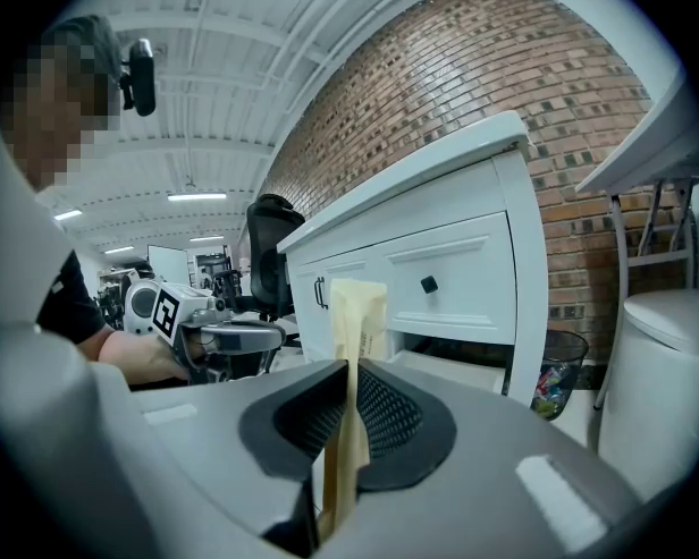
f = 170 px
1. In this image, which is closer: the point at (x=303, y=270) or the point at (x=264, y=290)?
point at (x=303, y=270)
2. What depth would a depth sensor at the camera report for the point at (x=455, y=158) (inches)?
8.3
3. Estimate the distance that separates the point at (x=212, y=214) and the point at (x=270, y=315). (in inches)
184.7
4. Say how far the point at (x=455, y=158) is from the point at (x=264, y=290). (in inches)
42.8
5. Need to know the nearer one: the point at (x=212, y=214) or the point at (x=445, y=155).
point at (x=445, y=155)
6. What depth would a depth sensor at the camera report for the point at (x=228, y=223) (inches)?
162.2
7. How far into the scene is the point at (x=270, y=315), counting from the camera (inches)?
45.4
